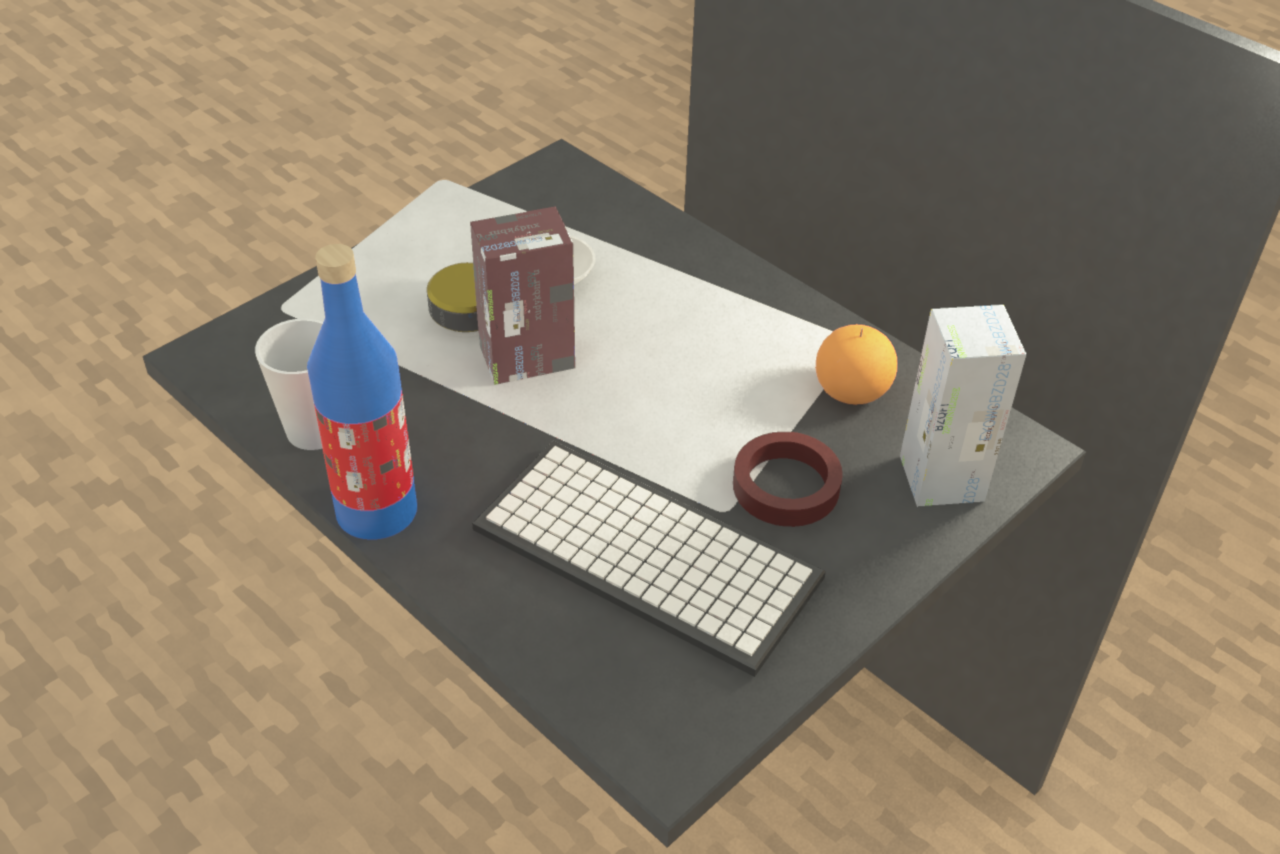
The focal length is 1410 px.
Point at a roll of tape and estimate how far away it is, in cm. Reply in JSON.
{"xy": [785, 507], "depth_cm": 131.6}
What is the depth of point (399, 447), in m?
1.25
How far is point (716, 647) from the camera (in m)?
1.21
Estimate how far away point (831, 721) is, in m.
2.28
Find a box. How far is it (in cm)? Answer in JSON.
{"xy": [524, 294], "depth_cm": 139.1}
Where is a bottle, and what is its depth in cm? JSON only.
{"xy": [359, 408], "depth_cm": 119.4}
